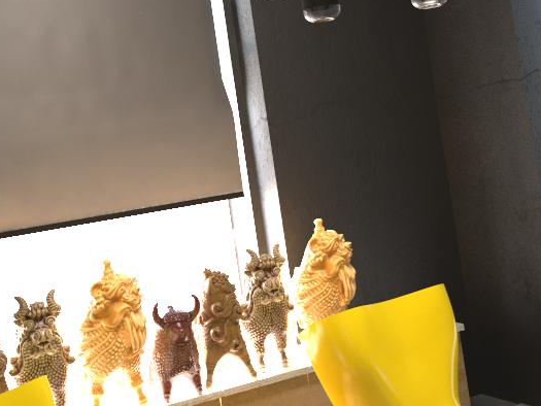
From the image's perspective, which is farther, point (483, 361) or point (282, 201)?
point (483, 361)

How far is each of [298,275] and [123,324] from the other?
0.93 meters

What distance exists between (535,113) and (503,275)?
910 mm

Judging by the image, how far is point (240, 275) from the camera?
5.17 metres

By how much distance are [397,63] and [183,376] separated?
216 cm

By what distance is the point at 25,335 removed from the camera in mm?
3723

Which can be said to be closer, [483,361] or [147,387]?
[147,387]

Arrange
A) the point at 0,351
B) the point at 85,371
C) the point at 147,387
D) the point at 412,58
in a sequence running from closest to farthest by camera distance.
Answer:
the point at 0,351 < the point at 85,371 < the point at 147,387 < the point at 412,58

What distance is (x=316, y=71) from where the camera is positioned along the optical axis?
487 centimetres

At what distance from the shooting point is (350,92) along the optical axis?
4967mm

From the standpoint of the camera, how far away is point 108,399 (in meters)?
4.20

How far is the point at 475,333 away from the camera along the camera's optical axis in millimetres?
5323

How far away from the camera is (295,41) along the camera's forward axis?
4.80 meters

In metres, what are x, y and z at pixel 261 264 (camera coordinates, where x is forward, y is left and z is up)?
(4.21, 0.04, -0.28)

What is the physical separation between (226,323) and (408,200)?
4.97 feet

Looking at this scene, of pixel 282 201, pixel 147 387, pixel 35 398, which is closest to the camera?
pixel 35 398

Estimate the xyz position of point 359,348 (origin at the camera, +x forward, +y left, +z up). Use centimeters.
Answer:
(363, -34, -56)

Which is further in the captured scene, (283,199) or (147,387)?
(283,199)

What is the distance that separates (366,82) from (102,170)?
1539 mm

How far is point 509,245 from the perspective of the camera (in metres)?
4.96

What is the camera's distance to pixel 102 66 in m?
4.51

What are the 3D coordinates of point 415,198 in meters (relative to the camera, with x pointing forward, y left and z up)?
(5.17, -0.80, 0.03)

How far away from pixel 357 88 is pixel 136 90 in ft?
4.01
